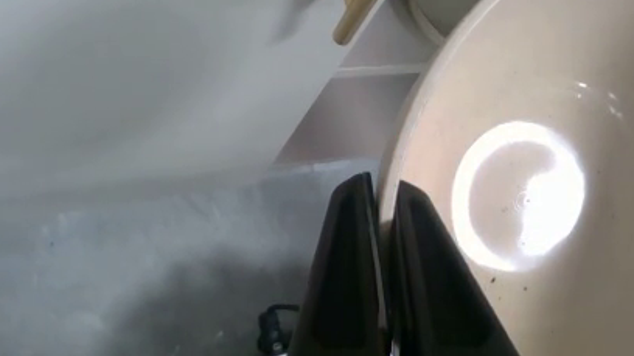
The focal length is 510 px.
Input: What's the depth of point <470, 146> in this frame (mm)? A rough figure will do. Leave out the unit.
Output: 163
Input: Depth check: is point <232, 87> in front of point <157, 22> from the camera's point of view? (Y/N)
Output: N.
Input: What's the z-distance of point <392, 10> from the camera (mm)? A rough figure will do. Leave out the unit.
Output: 473
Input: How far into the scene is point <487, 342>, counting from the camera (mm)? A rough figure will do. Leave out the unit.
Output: 76
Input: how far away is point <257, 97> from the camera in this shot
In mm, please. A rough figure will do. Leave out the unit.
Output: 430
